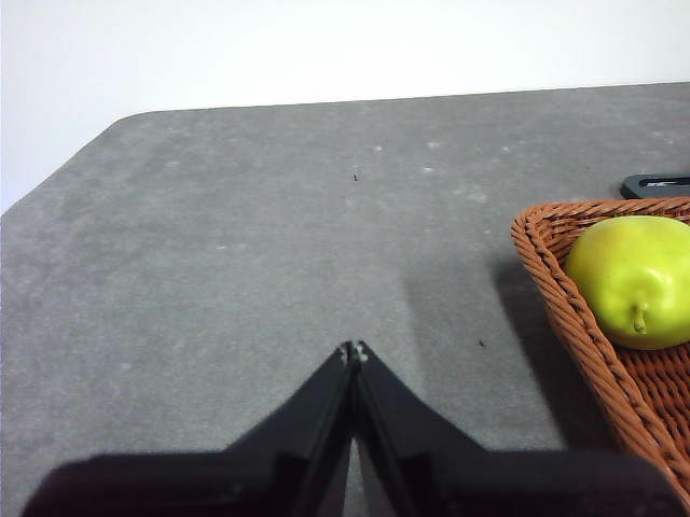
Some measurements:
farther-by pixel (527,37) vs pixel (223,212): 23.9cm
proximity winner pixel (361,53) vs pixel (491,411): pixel (491,411)
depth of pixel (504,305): 32.8cm
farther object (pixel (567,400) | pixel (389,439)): pixel (567,400)
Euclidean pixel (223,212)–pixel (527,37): 51.5cm
